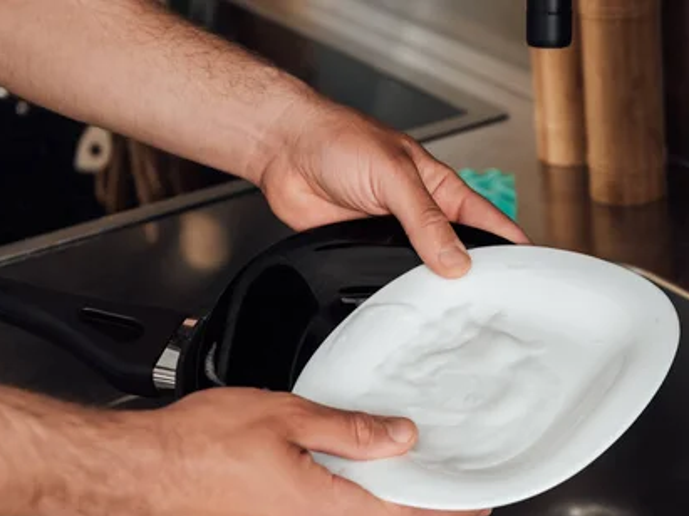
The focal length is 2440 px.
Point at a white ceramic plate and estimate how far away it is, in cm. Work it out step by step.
Pixel: (498, 374)
Edges: (314, 454), (676, 324)
Size in pixels = √((676 − 314)² + (454 − 324)²) = 385 px
Real size ≈ 20.5 cm
Distance from the camera = focal length × real size / size in pixels = 2440 × 20.5 / 385 = 129.9 cm
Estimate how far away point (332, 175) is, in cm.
144.2
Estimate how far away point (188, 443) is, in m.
1.199
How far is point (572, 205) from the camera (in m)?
1.720
